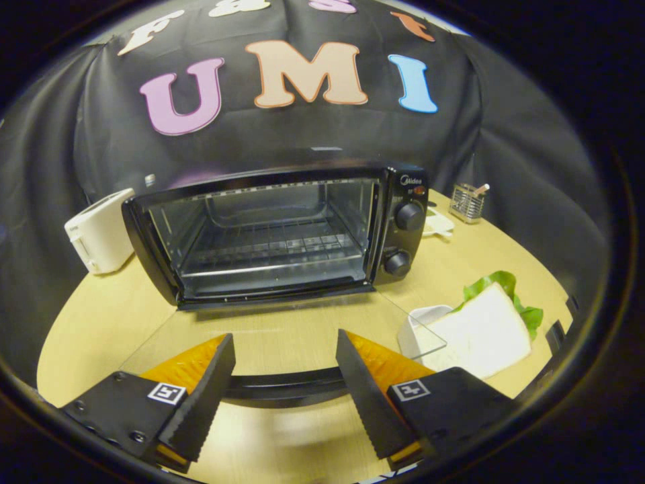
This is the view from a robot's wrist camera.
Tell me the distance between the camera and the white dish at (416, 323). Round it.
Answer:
0.22m.
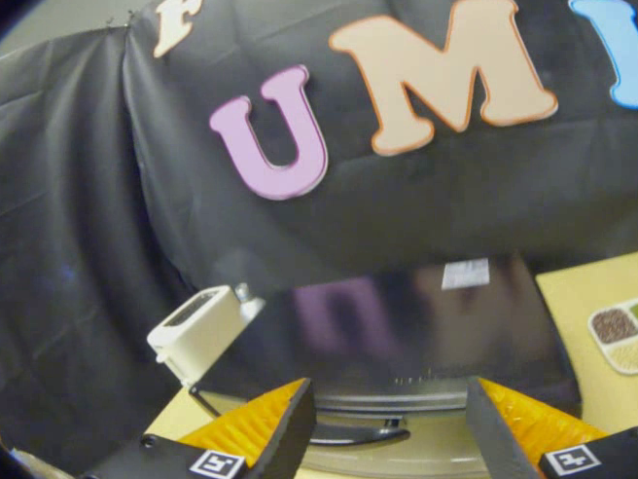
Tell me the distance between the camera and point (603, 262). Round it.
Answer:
0.46m.
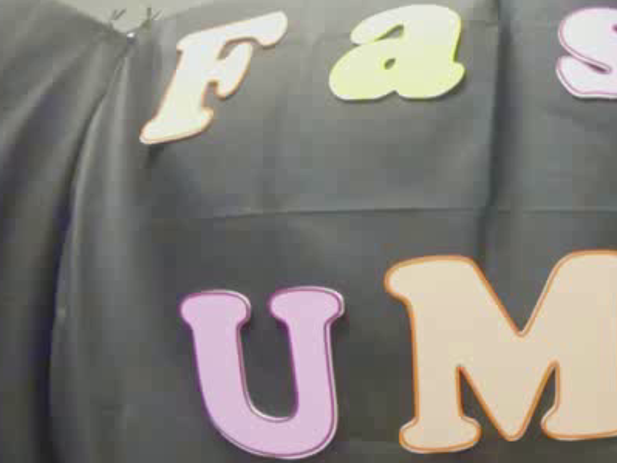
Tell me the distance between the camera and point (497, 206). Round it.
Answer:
0.70m.
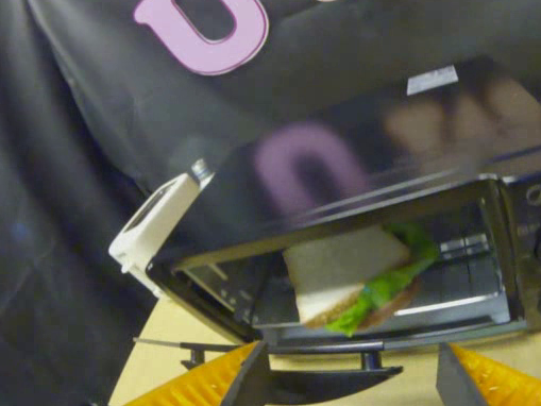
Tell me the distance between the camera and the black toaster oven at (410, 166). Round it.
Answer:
0.18m.
